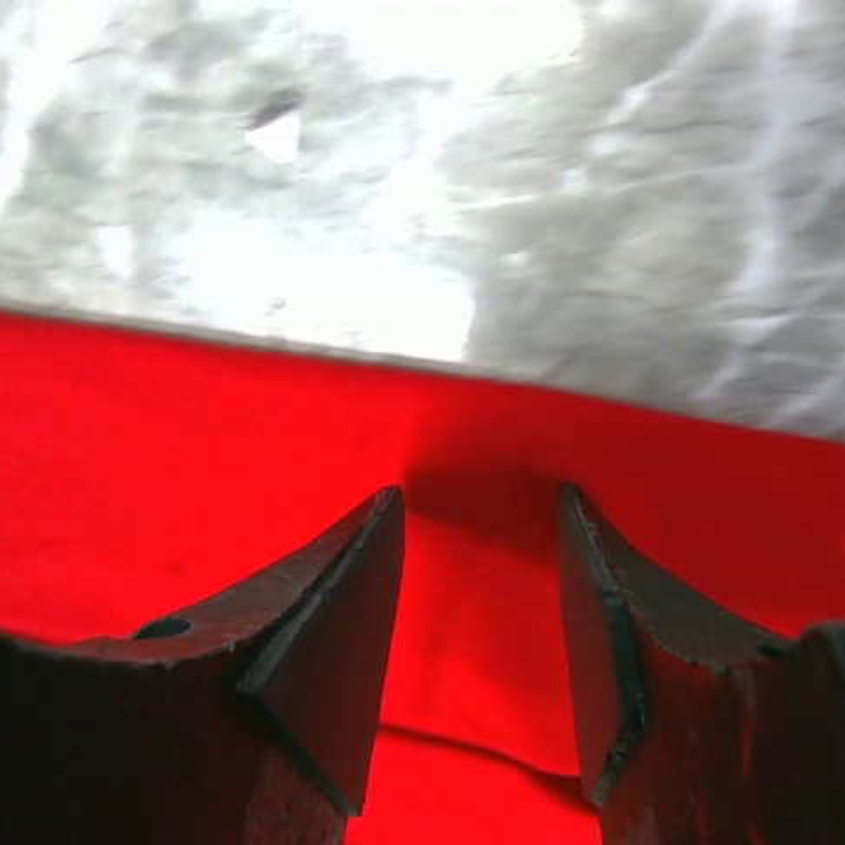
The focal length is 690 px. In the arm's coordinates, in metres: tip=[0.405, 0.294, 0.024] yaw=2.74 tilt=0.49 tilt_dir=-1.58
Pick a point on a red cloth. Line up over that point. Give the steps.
Red cloth: at (120, 474)
Where the gripper would land: (484, 492)
Gap right in the image ≈ -0.094 m
Gap up in the image ≈ -0.005 m (measured in the arm's xy plane; from this camera angle, the point appears above the landing spot)
Image right, in the arm's axes = (cos(yaw), sin(yaw)) = (cos(2.74), sin(2.74)) = (-0.920, 0.391)
Image up, in the arm's axes = (-sin(yaw), cos(yaw)) = (-0.391, -0.920)
Move = gap right × image right + gap up × image up = -0.094 × (-0.920, 0.391) + (-0.005) × (-0.391, -0.920) = (0.088, -0.032) m
Target = tip + move = (0.405, 0.294) + (0.088, -0.032) = (0.493, 0.262) m
Length of the move = √(0.088² + (-0.032)²) = 0.094 m
Lined up before moving (within 0.02 m)? 0.094 ≥ 0.02, so no
